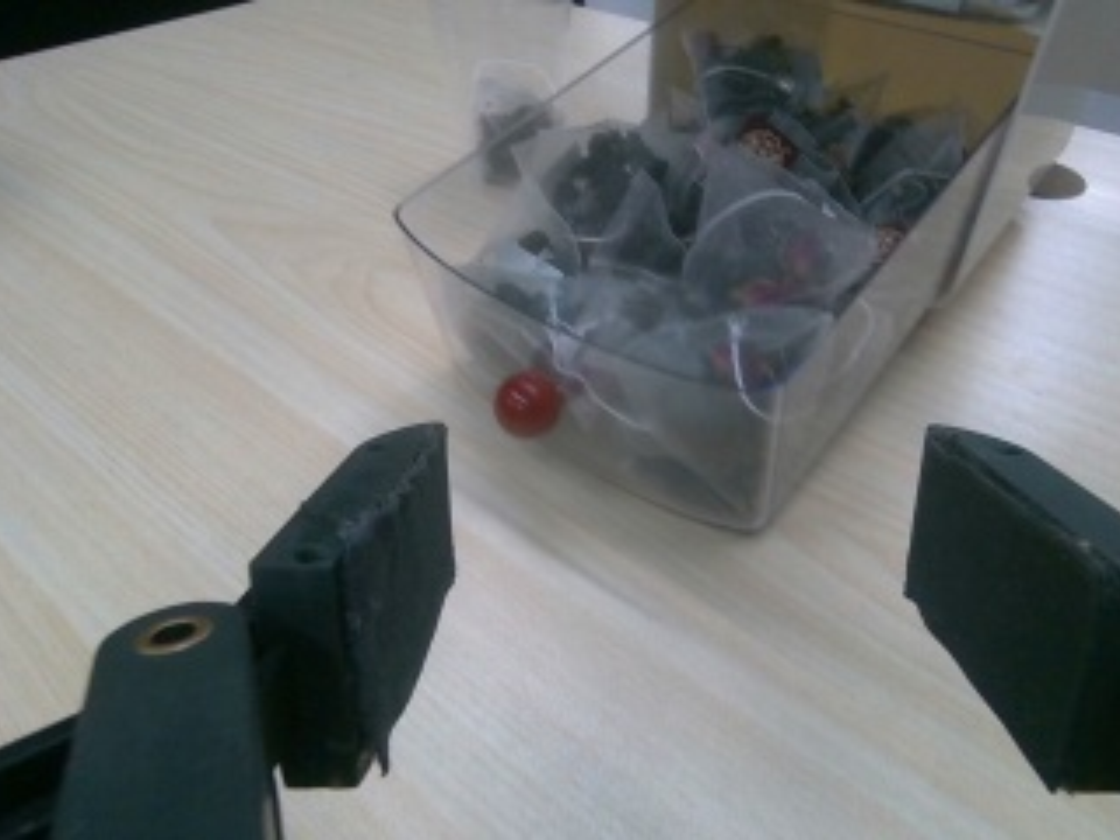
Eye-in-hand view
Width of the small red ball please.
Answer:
The real width of the small red ball is roughly 1.7cm.
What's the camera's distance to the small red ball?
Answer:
The small red ball lies at roughly 19.2cm from the camera.
